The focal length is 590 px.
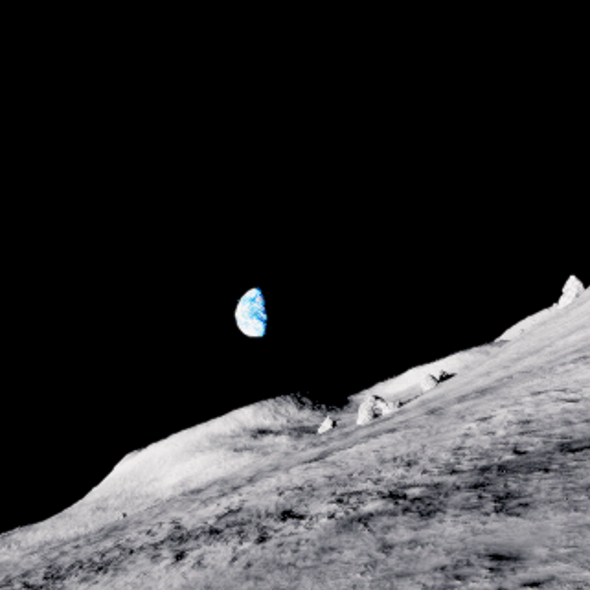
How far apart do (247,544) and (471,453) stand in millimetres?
8183

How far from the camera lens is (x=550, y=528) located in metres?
8.58

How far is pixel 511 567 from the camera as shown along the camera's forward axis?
7531 mm

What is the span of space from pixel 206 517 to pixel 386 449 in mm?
11542

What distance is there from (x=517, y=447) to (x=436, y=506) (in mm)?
5226

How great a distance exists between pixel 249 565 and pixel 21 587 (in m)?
27.1

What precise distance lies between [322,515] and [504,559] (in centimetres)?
1104

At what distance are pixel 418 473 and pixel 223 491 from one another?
37630 millimetres

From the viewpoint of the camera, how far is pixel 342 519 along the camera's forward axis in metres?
16.2

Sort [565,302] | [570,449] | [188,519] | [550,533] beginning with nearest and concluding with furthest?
1. [550,533]
2. [570,449]
3. [188,519]
4. [565,302]

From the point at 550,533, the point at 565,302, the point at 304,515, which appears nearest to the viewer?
the point at 550,533

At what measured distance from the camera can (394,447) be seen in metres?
30.4

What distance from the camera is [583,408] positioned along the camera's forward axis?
19.5 m

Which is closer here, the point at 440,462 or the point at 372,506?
the point at 372,506

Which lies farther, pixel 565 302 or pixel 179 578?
pixel 565 302

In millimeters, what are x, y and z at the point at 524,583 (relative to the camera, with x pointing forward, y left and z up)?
(6811, -2851, -3610)

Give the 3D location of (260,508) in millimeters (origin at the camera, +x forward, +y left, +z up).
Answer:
(27564, 1668, -10597)

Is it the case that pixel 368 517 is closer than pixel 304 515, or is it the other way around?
pixel 368 517

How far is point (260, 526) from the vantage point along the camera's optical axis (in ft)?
69.3

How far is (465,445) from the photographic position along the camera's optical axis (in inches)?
853

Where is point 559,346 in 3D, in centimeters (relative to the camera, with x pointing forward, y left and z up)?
(4874, -2228, -475)

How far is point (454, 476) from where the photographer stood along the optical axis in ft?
53.5

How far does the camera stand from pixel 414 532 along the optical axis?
1153cm
